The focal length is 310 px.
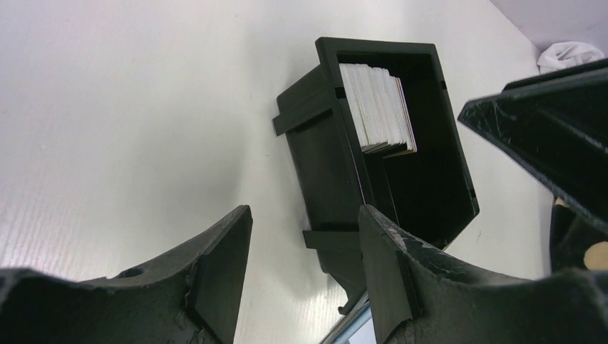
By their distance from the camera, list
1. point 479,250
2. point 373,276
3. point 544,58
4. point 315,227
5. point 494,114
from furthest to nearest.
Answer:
point 544,58 → point 479,250 → point 315,227 → point 494,114 → point 373,276

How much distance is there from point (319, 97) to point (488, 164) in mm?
332

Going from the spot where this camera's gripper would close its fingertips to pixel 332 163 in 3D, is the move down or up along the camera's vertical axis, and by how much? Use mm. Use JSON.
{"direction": "up", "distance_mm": 25}

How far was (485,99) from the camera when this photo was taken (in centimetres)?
14.5

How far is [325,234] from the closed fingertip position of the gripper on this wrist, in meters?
0.07

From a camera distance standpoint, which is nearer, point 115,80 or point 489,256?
point 115,80

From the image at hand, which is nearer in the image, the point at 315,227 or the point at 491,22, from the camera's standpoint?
the point at 315,227

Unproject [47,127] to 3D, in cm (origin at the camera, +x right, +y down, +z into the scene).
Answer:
(-13.8, -2.4, 16.2)

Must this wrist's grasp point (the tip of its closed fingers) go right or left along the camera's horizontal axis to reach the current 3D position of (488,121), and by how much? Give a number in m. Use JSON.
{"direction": "right", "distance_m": 0.088}

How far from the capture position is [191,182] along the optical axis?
0.20 m

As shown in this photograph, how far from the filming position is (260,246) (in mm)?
219

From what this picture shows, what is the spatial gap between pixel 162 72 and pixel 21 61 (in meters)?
0.07

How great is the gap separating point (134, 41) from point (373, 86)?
15.4cm

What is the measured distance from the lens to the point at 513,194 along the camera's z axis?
44.4 centimetres

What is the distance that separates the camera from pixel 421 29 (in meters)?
0.37

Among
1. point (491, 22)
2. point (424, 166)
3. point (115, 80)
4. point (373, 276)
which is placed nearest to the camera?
point (373, 276)

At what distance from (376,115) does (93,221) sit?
17.6 centimetres

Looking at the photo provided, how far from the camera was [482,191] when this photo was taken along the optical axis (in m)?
0.40

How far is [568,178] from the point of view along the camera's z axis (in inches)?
5.06

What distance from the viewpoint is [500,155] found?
17.28 inches

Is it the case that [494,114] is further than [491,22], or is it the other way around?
[491,22]

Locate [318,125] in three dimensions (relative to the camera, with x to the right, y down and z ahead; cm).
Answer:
(0.6, -3.1, 20.0)

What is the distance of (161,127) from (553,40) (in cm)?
68.7

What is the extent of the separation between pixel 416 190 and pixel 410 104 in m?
0.08

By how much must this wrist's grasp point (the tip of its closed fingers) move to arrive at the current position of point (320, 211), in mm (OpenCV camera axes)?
(10, 9, 76)

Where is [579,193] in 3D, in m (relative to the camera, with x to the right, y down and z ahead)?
(0.110, 0.009, 0.124)

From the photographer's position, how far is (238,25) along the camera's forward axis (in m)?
0.23
